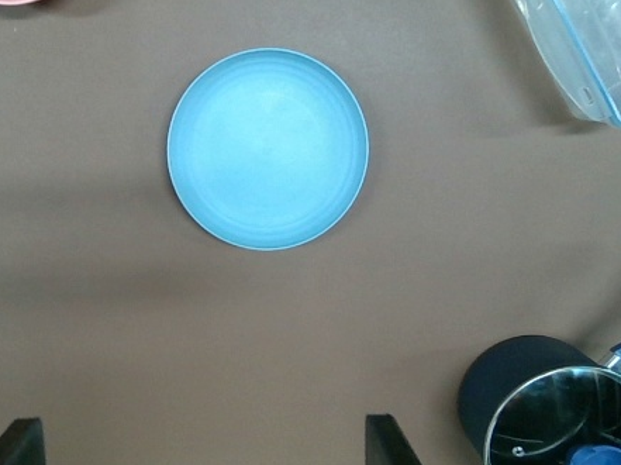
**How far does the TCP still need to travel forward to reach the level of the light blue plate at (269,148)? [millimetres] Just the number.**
406

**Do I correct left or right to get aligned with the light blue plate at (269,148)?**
right

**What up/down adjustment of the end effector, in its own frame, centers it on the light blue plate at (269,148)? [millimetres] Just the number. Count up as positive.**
91

